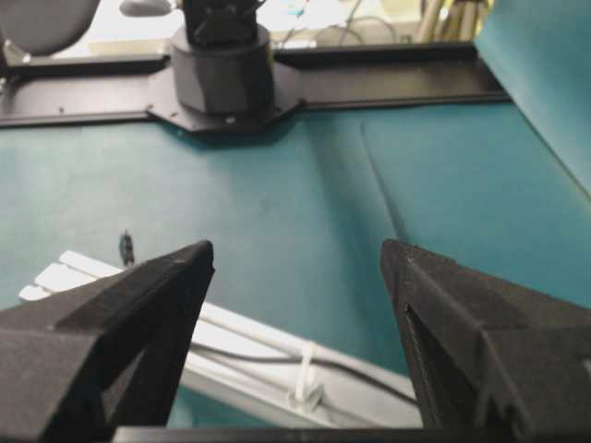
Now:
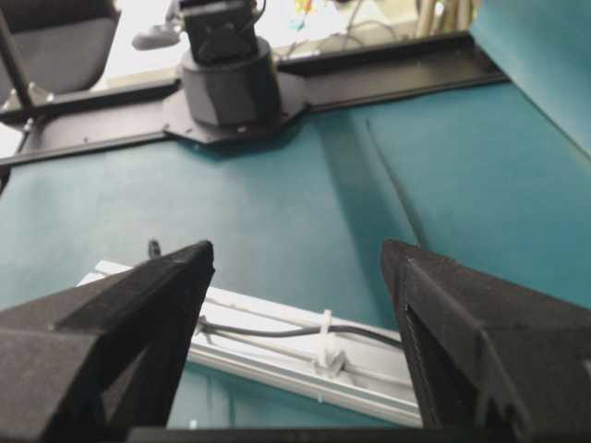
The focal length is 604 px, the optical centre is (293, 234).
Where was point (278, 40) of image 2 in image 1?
[276, 26]
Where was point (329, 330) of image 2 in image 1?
[309, 362]
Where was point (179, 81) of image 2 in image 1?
[168, 58]
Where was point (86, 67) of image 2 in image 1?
[67, 26]
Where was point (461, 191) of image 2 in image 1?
[454, 214]
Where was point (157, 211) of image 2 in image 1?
[132, 200]
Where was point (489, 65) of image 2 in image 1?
[492, 81]
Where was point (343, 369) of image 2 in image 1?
[319, 404]
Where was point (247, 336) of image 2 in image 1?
[225, 358]
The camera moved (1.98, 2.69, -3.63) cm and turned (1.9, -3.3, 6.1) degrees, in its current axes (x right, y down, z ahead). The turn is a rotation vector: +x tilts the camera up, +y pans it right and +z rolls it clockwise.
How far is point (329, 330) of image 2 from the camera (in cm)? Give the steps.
Same point in image 1: (309, 362)
Lens distortion: small
Without the rotation = (309, 362) rotated by (-1.9, 3.3, -6.1) degrees = (359, 379)
Parallax in y = 379 - 330 = 49 px
Pixels from centre = 379 - 234 = 145 px
Depth = (focal length · move down - pixels from centre · move ahead) / parallax = (604 · 2.69 - 145 · (-3.63)) / 49 = (1624.76 - (-526.35)) / 49 = 2151.11 / 49 = 43.9 cm
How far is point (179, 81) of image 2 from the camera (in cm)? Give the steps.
Same point in image 1: (168, 58)
Lens distortion: small
Without the rotation = (168, 58) rotated by (-1.9, 3.3, -6.1) degrees = (188, 93)
Parallax in y = 93 - 81 = 12 px
Pixels from centre = 93 - 234 = -141 px
Depth = (focal length · move down - pixels from centre · move ahead) / parallax = (604 · 2.69 - (-141) · (-3.63)) / 12 = (1624.76 - 511.83) / 12 = 1112.93 / 12 = 92.7 cm
